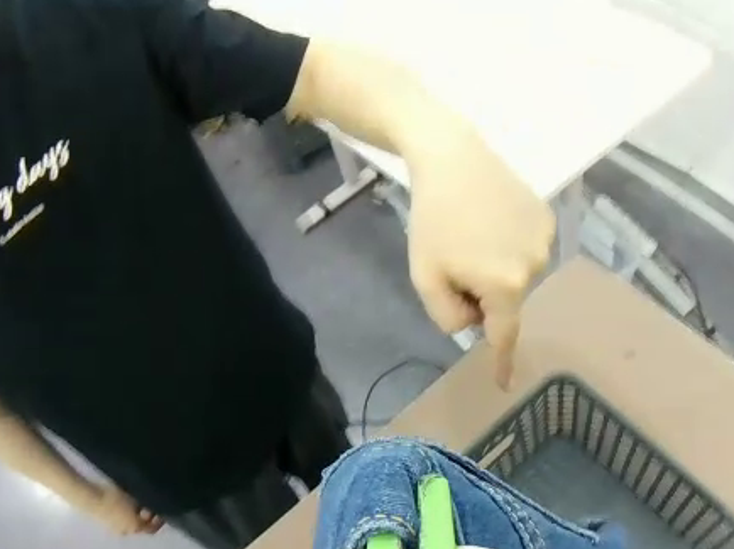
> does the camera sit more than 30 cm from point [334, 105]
Yes.
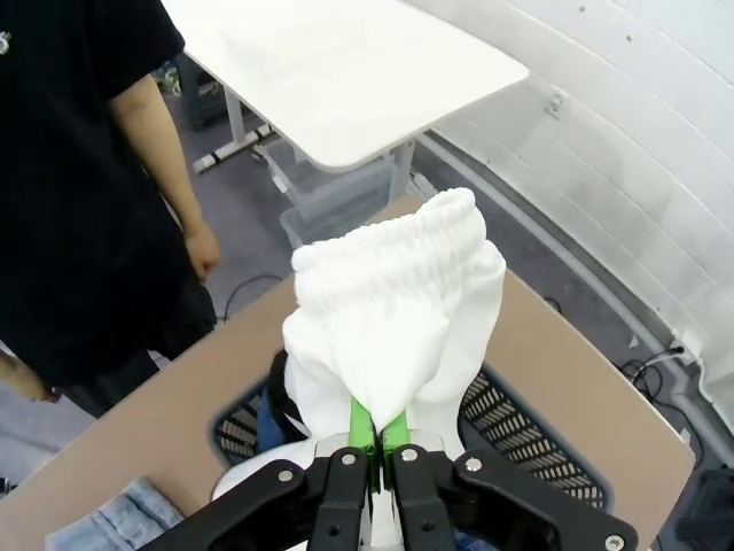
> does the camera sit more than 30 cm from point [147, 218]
Yes.
